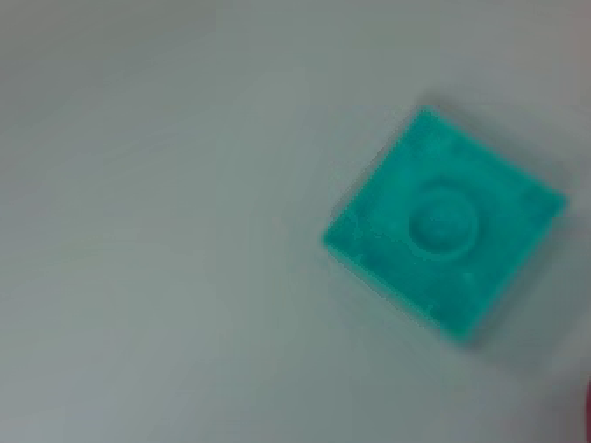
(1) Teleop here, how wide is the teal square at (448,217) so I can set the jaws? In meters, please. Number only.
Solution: 0.033
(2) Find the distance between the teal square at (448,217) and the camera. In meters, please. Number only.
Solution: 0.199
